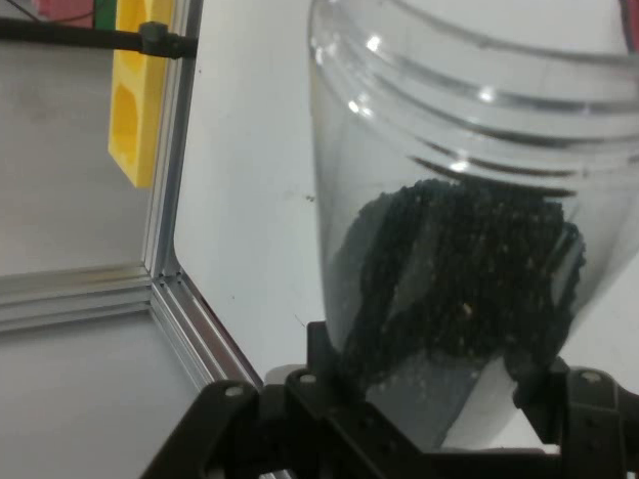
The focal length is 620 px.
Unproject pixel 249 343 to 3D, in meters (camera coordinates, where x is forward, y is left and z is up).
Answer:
(0.647, 0.073, -0.109)

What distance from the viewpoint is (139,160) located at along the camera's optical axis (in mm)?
885

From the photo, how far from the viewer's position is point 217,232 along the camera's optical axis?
0.683 meters

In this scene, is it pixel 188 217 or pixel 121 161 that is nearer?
pixel 188 217

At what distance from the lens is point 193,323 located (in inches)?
34.69

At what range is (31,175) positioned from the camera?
1.195m

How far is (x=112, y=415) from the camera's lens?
2.505 ft

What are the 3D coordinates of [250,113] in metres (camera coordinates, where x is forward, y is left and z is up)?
(0.600, 0.067, 0.123)

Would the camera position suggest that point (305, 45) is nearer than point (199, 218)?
Yes

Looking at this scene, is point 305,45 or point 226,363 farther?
point 226,363

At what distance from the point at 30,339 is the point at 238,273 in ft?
1.180

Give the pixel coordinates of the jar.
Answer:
(480, 188)

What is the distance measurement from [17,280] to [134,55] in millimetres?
348

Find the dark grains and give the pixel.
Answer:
(460,280)

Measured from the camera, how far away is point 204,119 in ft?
2.226

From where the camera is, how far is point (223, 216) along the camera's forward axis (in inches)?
26.29

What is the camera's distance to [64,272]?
2.922ft

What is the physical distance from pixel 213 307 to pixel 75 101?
3.295 feet

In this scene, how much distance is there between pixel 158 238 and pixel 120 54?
0.902 ft
